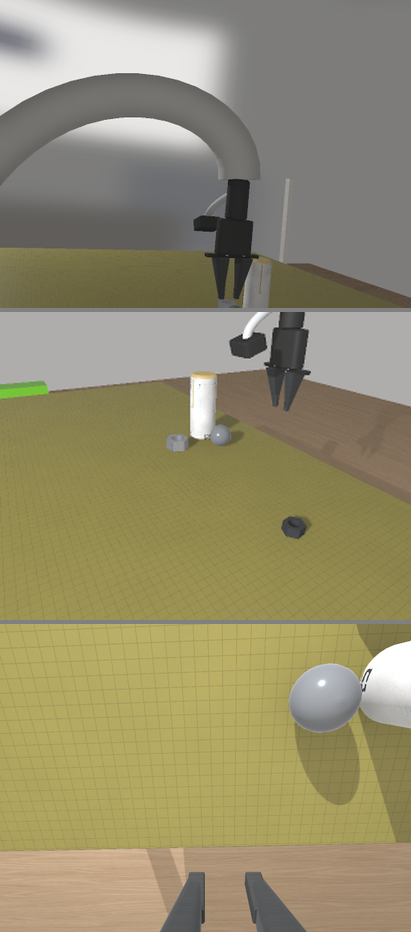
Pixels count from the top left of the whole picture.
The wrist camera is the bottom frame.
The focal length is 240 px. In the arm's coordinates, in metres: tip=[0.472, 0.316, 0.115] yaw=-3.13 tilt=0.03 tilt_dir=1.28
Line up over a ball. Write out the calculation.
Ball: pixel (325, 698)
Spot straight below the gripper: (218, 806)
Gap right in the image ≈ 0.058 m
Gap up in the image ≈ 0.091 m
Image right, in the arm's axes = (cos(yaw), sin(yaw)) = (cos(-3.13), sin(-3.13)) = (-1.000, -0.012)
Image up, in the arm's axes = (-sin(yaw), cos(yaw)) = (0.012, -1.000)
Move = gap right · image right + gap up · image up = 0.058 · (-1.000, -0.012) + 0.091 · (0.012, -1.000) = (-0.057, -0.092) m
Goal = tip + move = (0.472, 0.316) + (-0.057, -0.092) = (0.415, 0.224) m
Length of the move = √((-0.057)² + (-0.092)²) = 0.108 m
Lined up before moving (within 0.02 m)? 0.108 ≥ 0.02, so no
